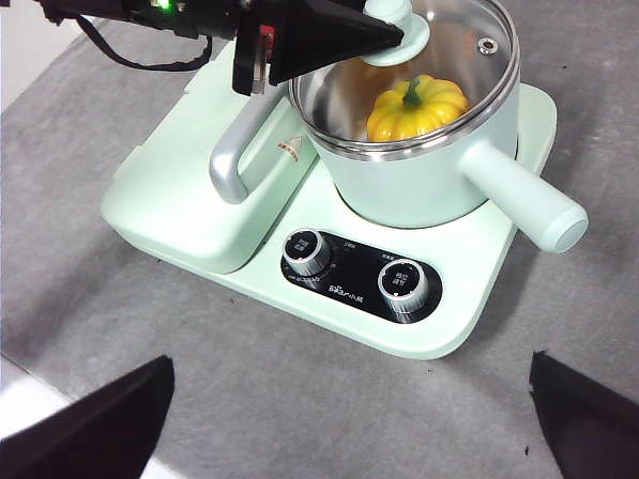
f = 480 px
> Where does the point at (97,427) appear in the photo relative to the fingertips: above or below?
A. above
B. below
B
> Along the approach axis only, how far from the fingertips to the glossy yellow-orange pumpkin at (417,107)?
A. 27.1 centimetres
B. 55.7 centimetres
A
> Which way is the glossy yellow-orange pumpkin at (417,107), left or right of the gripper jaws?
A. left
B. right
B
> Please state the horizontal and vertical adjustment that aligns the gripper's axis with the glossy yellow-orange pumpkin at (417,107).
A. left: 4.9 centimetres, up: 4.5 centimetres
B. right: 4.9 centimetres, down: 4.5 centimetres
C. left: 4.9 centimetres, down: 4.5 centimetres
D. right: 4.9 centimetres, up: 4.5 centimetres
D
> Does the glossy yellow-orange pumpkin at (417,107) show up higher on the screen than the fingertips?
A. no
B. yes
B
